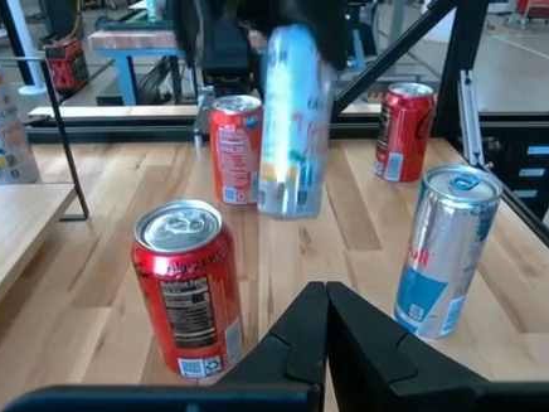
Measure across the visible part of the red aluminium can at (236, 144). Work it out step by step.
Actual size ≈ 12.6 cm
Endpoints: (236, 96), (236, 204)
Size in the image = 204 - 96 = 108 px
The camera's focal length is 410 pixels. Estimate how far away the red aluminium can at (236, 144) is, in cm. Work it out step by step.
Depth = focal length * actual size / size in the image = 410 * 12.6 / 108 = 47.8 cm
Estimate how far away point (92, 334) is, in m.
0.342
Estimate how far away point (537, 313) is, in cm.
36.4
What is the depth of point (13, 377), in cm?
30.6
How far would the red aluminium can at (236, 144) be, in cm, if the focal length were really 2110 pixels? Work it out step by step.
Depth = focal length * actual size / size in the image = 2110 * 12.6 / 108 = 246.2 cm
